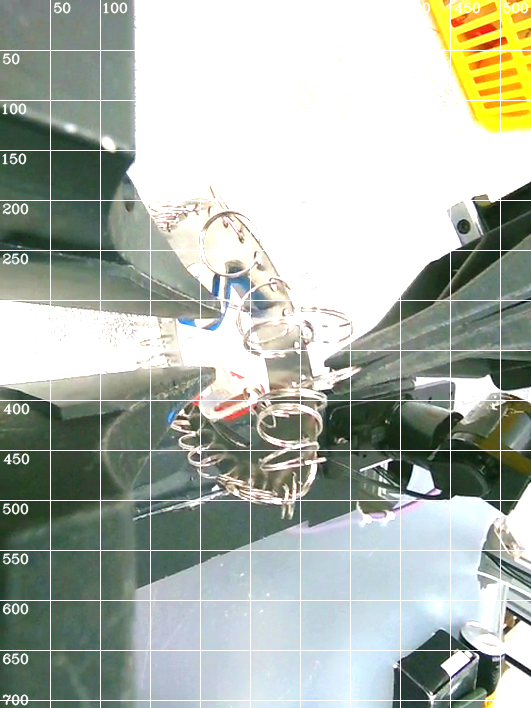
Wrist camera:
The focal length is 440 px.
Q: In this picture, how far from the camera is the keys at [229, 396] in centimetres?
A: 16.8 centimeters
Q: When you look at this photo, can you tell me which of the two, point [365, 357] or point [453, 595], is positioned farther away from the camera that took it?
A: point [453, 595]
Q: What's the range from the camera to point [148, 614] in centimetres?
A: 32.2 centimeters
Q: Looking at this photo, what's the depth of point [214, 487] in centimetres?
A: 33.7 centimeters
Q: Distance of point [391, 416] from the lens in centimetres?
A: 42.9 centimeters
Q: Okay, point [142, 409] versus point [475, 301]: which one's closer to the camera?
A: point [142, 409]
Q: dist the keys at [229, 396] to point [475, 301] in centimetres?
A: 9.2 centimeters
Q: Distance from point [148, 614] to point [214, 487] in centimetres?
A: 10.4 centimeters
